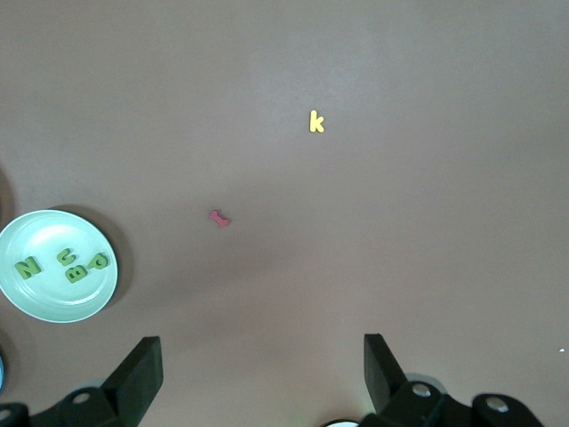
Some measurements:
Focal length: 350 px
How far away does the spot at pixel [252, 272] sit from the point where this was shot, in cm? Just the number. 61.1
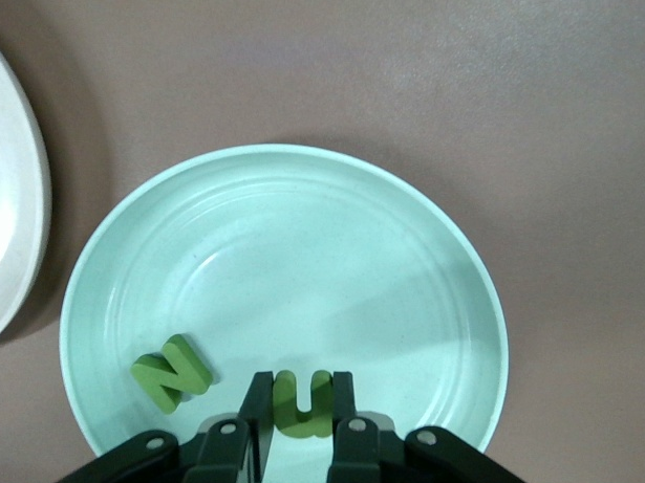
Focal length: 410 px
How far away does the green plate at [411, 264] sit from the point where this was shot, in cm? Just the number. 18.5
